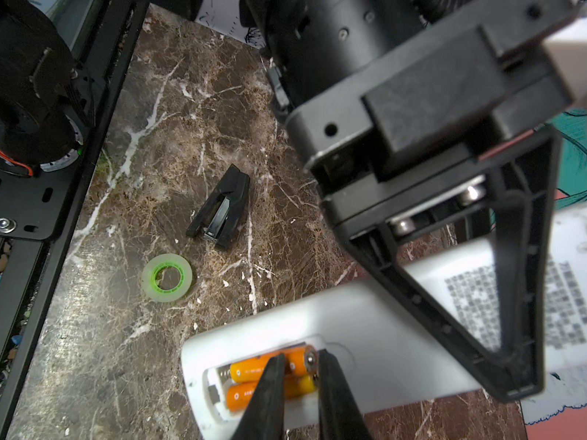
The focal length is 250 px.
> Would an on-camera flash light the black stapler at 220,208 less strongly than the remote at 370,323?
yes
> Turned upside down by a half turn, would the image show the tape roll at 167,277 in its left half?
no
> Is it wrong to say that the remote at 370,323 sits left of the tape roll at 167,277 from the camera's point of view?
yes
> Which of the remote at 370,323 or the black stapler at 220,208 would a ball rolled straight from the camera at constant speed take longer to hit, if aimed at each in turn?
the black stapler
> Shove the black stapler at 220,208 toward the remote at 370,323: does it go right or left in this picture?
right
